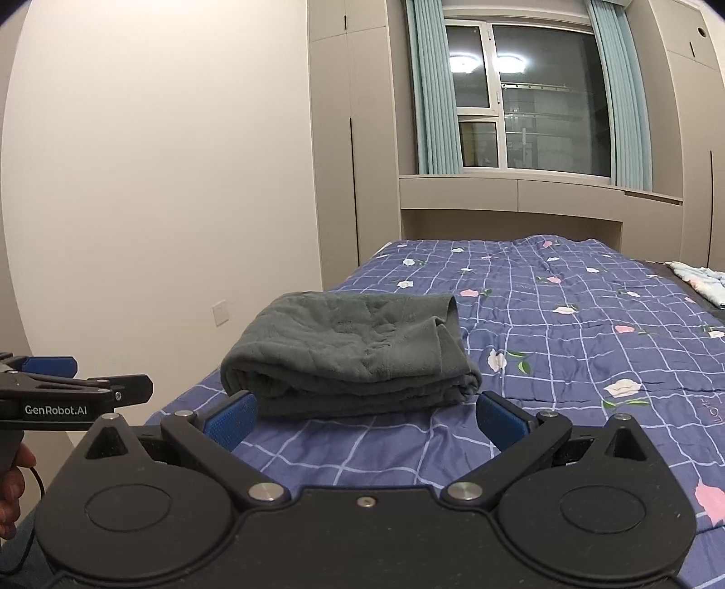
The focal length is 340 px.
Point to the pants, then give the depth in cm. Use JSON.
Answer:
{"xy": [349, 358], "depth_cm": 31.9}

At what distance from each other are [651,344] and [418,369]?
422 millimetres

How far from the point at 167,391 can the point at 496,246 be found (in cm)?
142.4

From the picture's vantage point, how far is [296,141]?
179.4 centimetres

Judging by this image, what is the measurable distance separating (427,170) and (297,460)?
7.426ft

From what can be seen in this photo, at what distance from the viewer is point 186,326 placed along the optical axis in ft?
3.971

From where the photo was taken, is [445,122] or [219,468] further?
[445,122]

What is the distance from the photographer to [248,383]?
0.333 metres

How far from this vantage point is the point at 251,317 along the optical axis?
5.216 feet

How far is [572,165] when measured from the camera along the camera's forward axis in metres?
2.112

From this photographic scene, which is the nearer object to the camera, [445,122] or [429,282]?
[429,282]

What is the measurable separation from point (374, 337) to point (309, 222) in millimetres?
1780

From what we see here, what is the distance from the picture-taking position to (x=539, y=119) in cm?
206.3

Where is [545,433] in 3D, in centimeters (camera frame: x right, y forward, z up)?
(4.6, 7.5, -3.2)

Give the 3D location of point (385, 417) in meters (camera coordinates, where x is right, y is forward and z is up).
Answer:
(0.019, 0.341, -0.109)

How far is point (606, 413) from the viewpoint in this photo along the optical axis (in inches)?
11.82

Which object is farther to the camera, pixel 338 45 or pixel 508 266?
pixel 338 45

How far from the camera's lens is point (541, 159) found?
7.125ft
